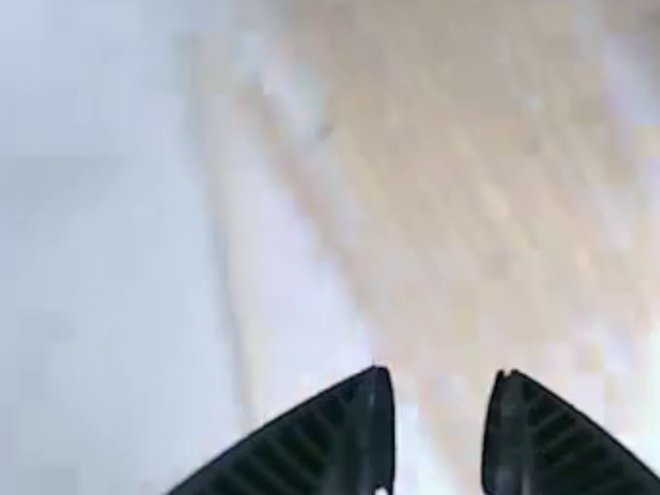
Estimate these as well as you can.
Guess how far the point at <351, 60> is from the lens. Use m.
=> 0.259 metres
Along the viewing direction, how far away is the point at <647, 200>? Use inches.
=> 10.2 inches
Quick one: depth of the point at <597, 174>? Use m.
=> 0.260 metres
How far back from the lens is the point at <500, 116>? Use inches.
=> 10.2 inches
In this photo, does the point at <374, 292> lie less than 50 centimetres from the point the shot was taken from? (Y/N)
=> Y
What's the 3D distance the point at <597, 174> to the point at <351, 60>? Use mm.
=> 82 millimetres
